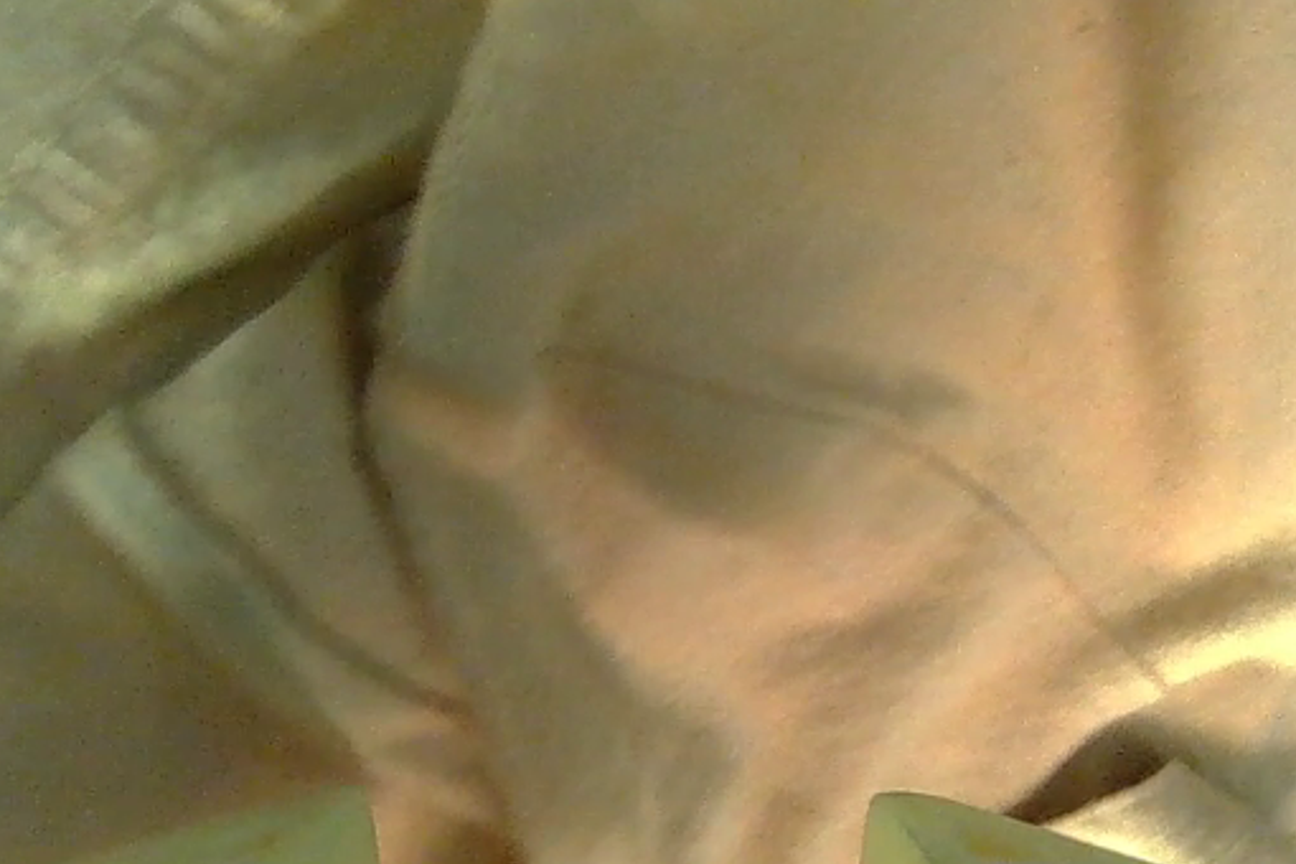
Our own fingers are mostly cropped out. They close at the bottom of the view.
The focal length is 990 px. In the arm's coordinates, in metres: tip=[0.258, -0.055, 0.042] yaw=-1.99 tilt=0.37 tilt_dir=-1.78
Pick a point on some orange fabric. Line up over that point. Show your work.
Orange fabric: at (631, 506)
Spot straight below the gripper: (546, 702)
Gap right in the image ≈ 0.011 m
Gap up in the image ≈ 0.021 m
Image right, in the arm's axes = (cos(yaw), sin(yaw)) = (cos(-1.99), sin(-1.99)) = (-0.407, -0.913)
Image up, in the arm's axes = (-sin(yaw), cos(yaw)) = (0.913, -0.407)
Move = gap right · image right + gap up · image up = 0.011 · (-0.407, -0.913) + 0.021 · (0.913, -0.407) = (0.015, -0.019) m
New position = tip + move = (0.258, -0.055) + (0.015, -0.019) = (0.273, -0.074) m
Length of the move = √(0.015² + (-0.019)²) = 0.024 m
Lined up to begin with (within 0.02 m)? 0.024 ≥ 0.02, so no
